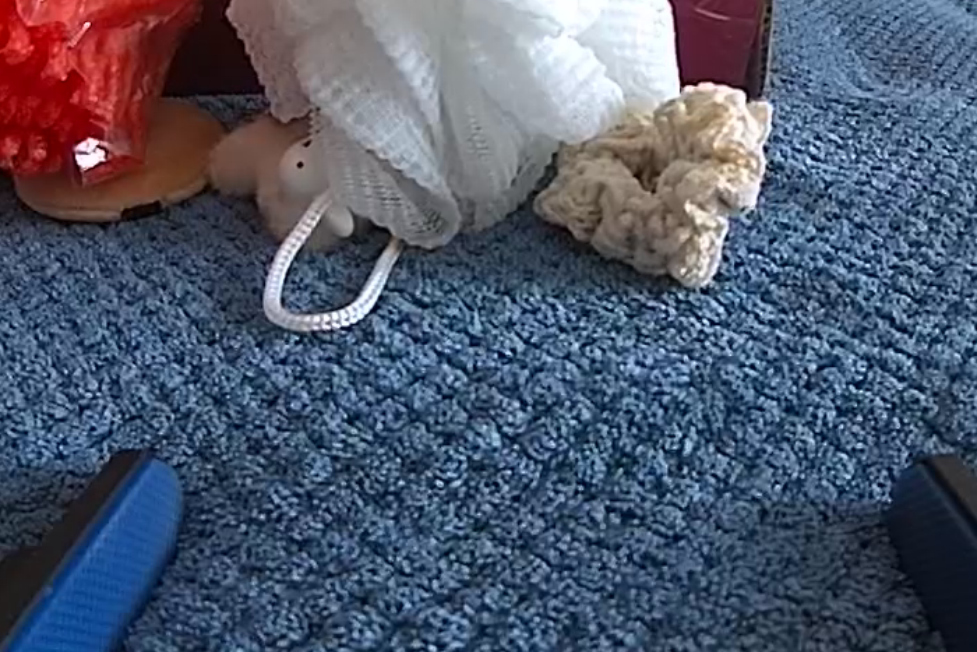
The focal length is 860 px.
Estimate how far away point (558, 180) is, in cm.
16.7
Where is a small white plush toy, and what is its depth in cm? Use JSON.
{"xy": [291, 173], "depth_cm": 16.4}
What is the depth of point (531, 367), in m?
0.13
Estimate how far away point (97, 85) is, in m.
0.15
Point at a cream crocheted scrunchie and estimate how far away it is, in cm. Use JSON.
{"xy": [660, 187], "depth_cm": 15.5}
